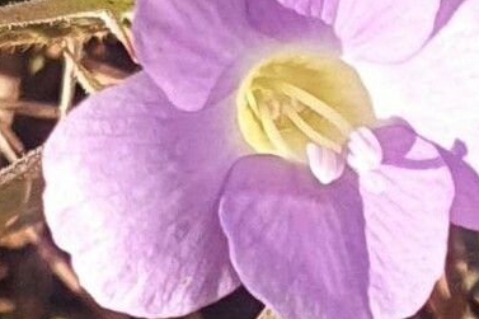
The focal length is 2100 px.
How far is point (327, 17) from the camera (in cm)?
16.1
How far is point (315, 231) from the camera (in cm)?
16.7
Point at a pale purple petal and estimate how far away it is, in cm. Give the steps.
Position in the image: (142, 200)
Opposite edges: (120, 85), (165, 317)
Size in pixels = √((165 - 120)² + (317 - 85)²) = 236 px
Real size ≈ 1.8 cm
Distance = focal length × real size / size in pixels = 2100 × 1.8 / 236 = 16.0 cm
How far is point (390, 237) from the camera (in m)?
0.17
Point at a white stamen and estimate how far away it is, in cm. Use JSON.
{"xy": [364, 150], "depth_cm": 16.8}
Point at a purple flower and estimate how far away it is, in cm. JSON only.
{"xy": [308, 127], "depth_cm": 17.1}
